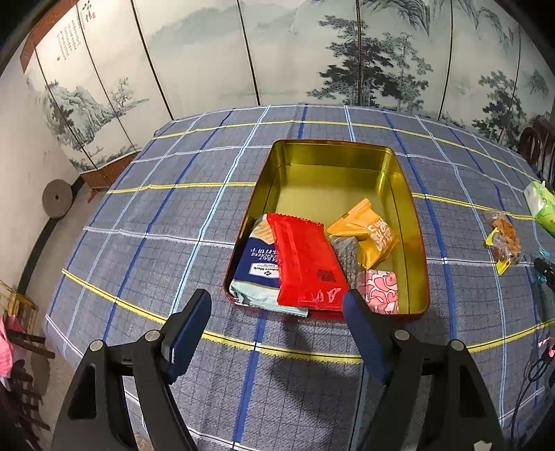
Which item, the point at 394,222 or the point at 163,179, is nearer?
the point at 394,222

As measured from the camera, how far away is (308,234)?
19.2 cm

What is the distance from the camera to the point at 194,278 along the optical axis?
0.23 m

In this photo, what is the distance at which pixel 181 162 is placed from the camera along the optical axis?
0.39 m

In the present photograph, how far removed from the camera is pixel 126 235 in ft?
0.96

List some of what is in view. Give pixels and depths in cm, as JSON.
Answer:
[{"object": "blue-white packet", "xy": [257, 271], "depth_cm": 16.6}, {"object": "gold tin", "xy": [402, 194], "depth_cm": 22.4}, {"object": "painted folding screen", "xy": [278, 52], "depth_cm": 68.5}, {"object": "red packet", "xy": [305, 264], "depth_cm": 15.7}, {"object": "orange packet", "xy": [371, 236], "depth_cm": 19.5}]

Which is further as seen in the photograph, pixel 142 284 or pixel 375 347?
pixel 142 284

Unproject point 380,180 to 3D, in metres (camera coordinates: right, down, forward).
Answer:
(0.157, -0.084, 0.288)

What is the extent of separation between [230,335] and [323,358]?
0.09 meters

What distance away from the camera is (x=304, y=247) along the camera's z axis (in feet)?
0.56

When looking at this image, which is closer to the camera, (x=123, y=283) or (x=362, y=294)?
(x=362, y=294)

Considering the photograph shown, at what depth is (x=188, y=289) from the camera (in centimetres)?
22.4

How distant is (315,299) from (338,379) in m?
0.09

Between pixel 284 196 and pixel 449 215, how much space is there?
0.25 m

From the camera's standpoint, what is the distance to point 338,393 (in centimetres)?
14.5

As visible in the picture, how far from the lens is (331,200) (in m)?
0.28

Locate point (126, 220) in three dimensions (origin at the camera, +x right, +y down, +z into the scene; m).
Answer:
(-0.268, -0.027, 0.313)

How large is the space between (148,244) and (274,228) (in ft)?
0.67
